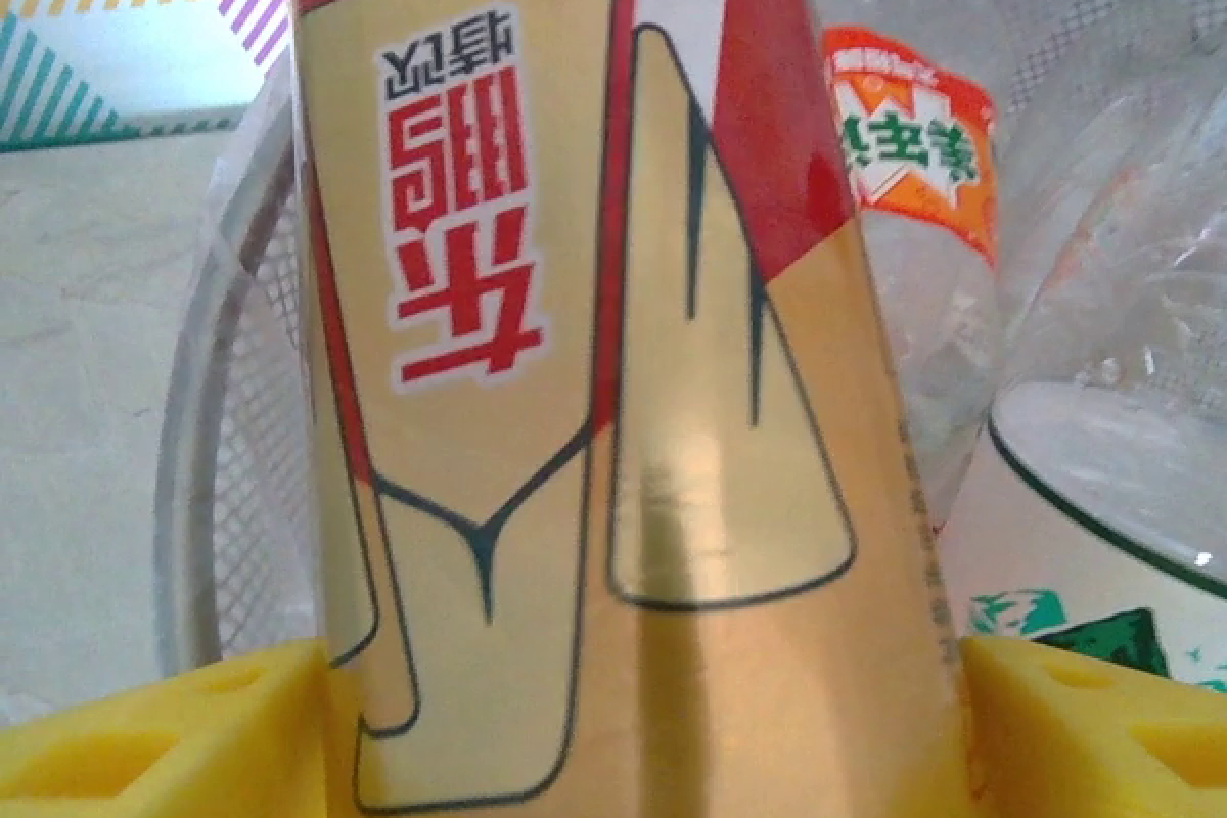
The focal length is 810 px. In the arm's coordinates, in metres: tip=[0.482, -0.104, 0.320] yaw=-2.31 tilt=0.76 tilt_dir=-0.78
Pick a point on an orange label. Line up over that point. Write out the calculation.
Orange label: pixel (911, 150)
Where the gripper would land: (649, 680)
Offset right in the picture ≈ 0.047 m
Offset up in the picture ≈ 0.083 m
Picture right, in the arm's axes = (cos(yaw), sin(yaw)) = (cos(-2.31), sin(-2.31)) = (-0.674, -0.739)
Picture up, in the arm's axes = (-sin(yaw), cos(yaw)) = (0.739, -0.674)
Move = offset right · picture right + offset up · picture up = 0.047 · (-0.674, -0.739) + 0.083 · (0.739, -0.674) = (0.030, -0.091) m
Target = tip + move = (0.482, -0.104) + (0.030, -0.091) = (0.512, -0.195) m
Distance to move = √(0.030² + (-0.091)²) = 0.096 m
Lined up before the move (within 0.02 m)? 0.096 ≥ 0.02, so no
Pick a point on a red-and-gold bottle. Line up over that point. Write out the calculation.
Red-and-gold bottle: pixel (614, 397)
Where the gripper would land: (649, 680)
Offset right in the picture ≈ -0.004 m
Offset up in the picture ≈ 0.025 m
Picture right, in the arm's axes = (cos(yaw), sin(yaw)) = (cos(-2.31), sin(-2.31)) = (-0.674, -0.739)
Picture up, in the arm's axes = (-sin(yaw), cos(yaw)) = (0.739, -0.674)
Move = offset right · picture right + offset up · picture up = -0.004 · (-0.674, -0.739) + 0.025 · (0.739, -0.674) = (0.021, -0.014) m
Target = tip + move = (0.482, -0.104) + (0.021, -0.014) = (0.503, -0.118) m
Distance to move = √(0.021² + (-0.014)²) = 0.025 m
Lined up before the move (within 0.02 m)? 0.025 ≥ 0.02, so no
